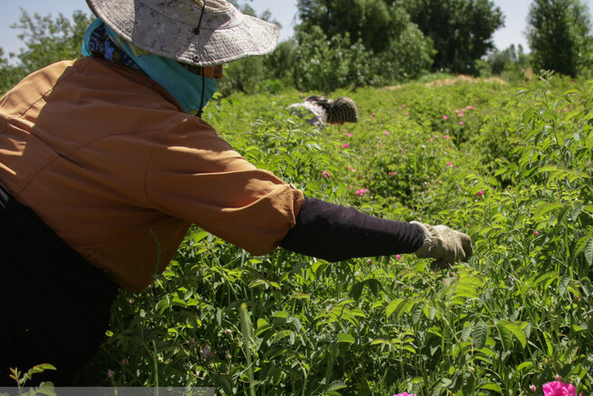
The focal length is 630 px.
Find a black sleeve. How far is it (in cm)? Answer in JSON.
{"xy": [349, 232], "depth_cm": 108.4}
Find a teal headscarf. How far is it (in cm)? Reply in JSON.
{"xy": [150, 66], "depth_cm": 114.6}
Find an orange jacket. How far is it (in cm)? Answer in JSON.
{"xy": [124, 169], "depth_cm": 104.7}
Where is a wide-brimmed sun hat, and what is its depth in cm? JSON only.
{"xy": [178, 16], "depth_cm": 113.4}
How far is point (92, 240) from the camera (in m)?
1.110
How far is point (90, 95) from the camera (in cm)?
110.6
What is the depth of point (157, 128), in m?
1.052
